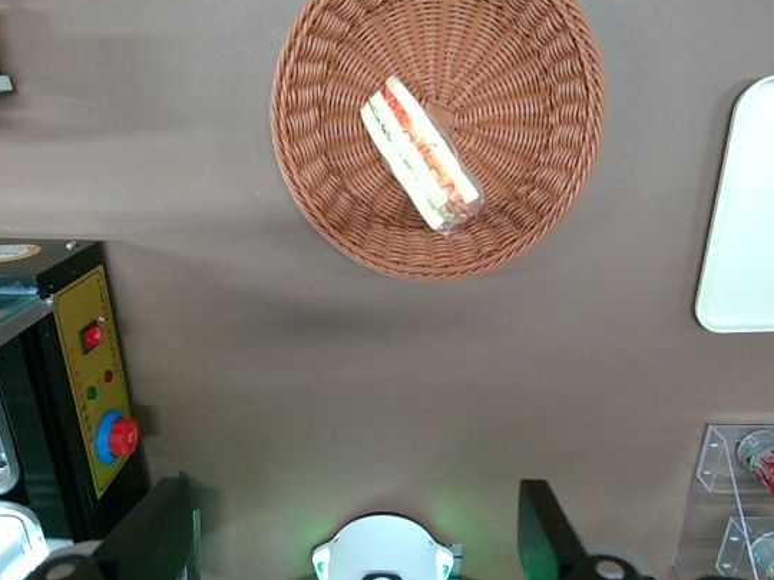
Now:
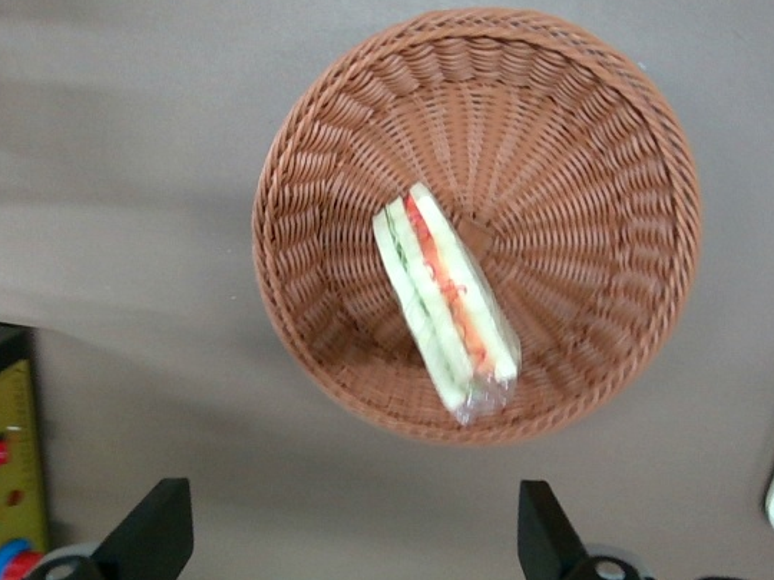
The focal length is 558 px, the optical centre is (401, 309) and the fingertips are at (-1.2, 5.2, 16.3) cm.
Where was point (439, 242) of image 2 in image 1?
[411, 115]
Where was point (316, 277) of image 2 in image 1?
[322, 164]
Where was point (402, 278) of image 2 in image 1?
[388, 148]
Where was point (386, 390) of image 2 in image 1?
[387, 245]
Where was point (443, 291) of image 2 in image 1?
[419, 148]
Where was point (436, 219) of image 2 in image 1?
[408, 99]
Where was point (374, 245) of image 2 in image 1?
[364, 131]
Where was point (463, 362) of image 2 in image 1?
[439, 194]
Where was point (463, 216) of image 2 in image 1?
[429, 99]
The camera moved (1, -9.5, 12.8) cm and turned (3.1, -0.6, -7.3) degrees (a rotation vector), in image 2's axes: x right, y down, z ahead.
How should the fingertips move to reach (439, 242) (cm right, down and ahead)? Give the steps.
Match in image 1: (411, 115)
Lens distortion: small
With the camera's turn undone = (411, 115) rotated by (-3.1, 0.6, 7.3) degrees = (439, 151)
Parallax in y = 151 − 242 = -91 px
Pixels from centre = 151 − 309 = -158 px
Depth = (focal length × move down − pixels from centre × move ahead) / parallax = (558 × (-9.5) − (-158) × 12.8) / (-91) = (-5301 − (-2022.4)) / (-91) = -3278.6 / (-91) = 36.0 cm
Right of the camera = (x − centre x) × depth / focal length = (439 − 401) × 36.0 / 558 = 2.5 cm
Down from the camera = (y − centre y) × depth / focal length = (242 − 309) × 36.0 / 558 = -4.3 cm
From the fingertips = (right, down, depth) − fingertips = (2.5, -4.3, 36.0) − (-1.2, 5.2, 16.3) = (3.7, -9.5, 19.7) cm
Between the fingers? no
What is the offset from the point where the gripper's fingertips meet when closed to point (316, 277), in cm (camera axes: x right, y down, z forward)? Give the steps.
Match in image 1: (322, 164)
Lens distortion: small
With the camera's turn undone = (322, 164) rotated by (-3.1, 0.6, 7.3) degrees = (346, 188)
Parallax in y = 188 − 277 = -89 px
Pixels from centre = 188 − 309 = -121 px
Depth = (focal length × move down − pixels from centre × move ahead) / parallax = (558 × (-9.5) − (-121) × 12.8) / (-89) = (-5301 − (-1548.8)) / (-89) = -3752.2 / (-89) = 42.2 cm
Right of the camera = (x − centre x) × depth / focal length = (316 − 401) × 42.2 / 558 = -6.4 cm
Down from the camera = (y − centre y) × depth / focal length = (277 − 309) × 42.2 / 558 = -2.4 cm
From the fingertips = (right, down, depth) − fingertips = (-6.4, -2.4, 42.2) − (-1.2, 5.2, 16.3) = (-5.2, -7.6, 25.9) cm
Between the fingers? no
